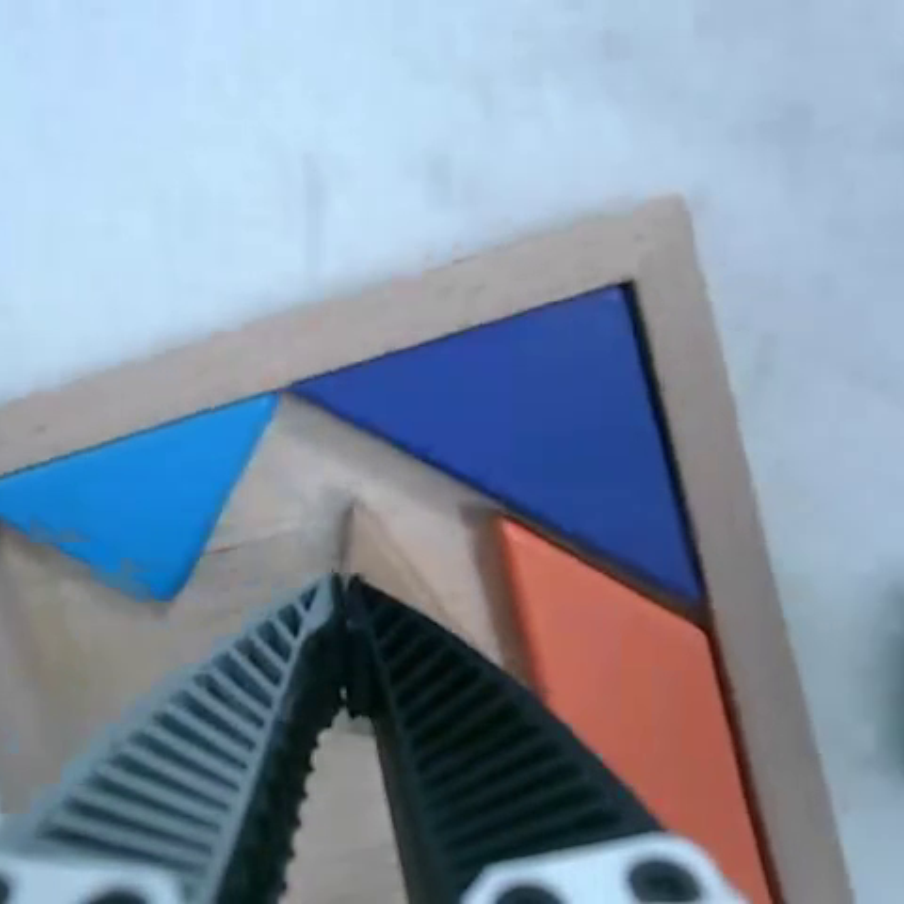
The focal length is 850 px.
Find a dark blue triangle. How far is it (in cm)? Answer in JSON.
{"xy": [528, 405], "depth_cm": 11.8}
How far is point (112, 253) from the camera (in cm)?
12.6
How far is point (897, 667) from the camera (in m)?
0.129
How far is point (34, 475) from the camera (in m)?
0.120
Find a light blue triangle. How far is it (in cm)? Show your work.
Pixel: (130, 507)
Edge pixels: (118, 441), (167, 597)
Span in pixels = √((167 - 118)² + (597 - 441)²) = 164 px
Physical span ≈ 2.3 cm
Distance from the camera = focal length × physical span / span in pixels = 850 × 2.3 / 164 = 11.9 cm
